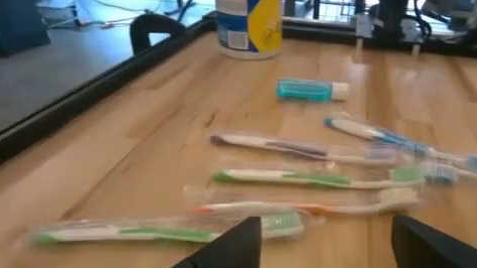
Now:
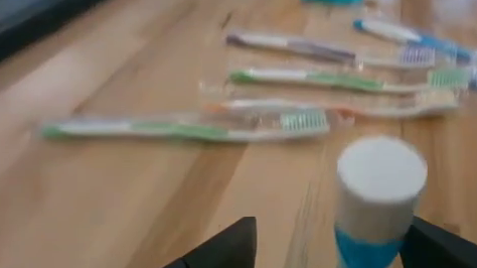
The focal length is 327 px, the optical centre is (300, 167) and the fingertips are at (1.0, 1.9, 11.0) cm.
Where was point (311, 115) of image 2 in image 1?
[286, 217]
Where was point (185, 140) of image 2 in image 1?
[171, 243]
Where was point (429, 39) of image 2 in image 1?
[391, 136]
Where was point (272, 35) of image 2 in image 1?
[251, 135]
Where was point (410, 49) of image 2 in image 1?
[374, 147]
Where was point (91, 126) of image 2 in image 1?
[81, 232]
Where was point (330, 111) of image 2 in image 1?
[304, 210]
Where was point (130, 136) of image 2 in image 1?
[119, 240]
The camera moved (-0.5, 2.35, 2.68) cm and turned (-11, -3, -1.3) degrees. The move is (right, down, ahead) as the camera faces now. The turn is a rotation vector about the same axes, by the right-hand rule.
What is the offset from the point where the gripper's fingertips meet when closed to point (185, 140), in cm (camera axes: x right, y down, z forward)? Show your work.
Same point in image 1: (171, 243)
Lens distortion: small
Without the rotation = (171, 243) rotated by (11, 3, 1.3) degrees = (192, 175)
Parallax in y = 175 - 140 = 35 px
Pixels from centre = 175 - 167 = 8 px
Depth = (focal length * move down - pixels from centre * move ahead) / parallax = (327 * 2.35 - 8 * 2.68) / 35 = (768.45 - 21.44) / 35 = 747.01 / 35 = 21.3 cm
Right of the camera = (x - centre x) * depth / focal length = (185 - 300) * 21.3 / 327 = -7.5 cm
Down from the camera = (y - centre y) * depth / focal length = (140 - 167) * 21.3 / 327 = -1.8 cm
Offset = (right, down, depth) - fingertips = (-7.5, -1.8, 21.3) - (1.0, 1.9, 11.0) = (-8.5, -3.7, 10.3) cm
Between the fingers? no
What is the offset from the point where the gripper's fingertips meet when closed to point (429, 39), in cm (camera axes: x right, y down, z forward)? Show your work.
Same point in image 1: (391, 136)
Lens distortion: small
Without the rotation = (391, 136) rotated by (11, 3, 1.3) degrees = (415, 72)
Parallax in y = 72 - 39 = 33 px
Pixels from centre = 72 - 167 = -95 px
Depth = (focal length * move down - pixels from centre * move ahead) / parallax = (327 * 2.35 - (-95) * 2.68) / 33 = (768.45 - (-254.6)) / 33 = 1023.05 / 33 = 31.0 cm
Right of the camera = (x - centre x) * depth / focal length = (429 - 300) * 31.0 / 327 = 12.2 cm
Down from the camera = (y - centre y) * depth / focal length = (39 - 167) * 31.0 / 327 = -12.1 cm
Offset = (right, down, depth) - fingertips = (12.2, -12.1, 31.0) - (1.0, 1.9, 11.0) = (11.2, -14.0, 20.0) cm
Between the fingers? no
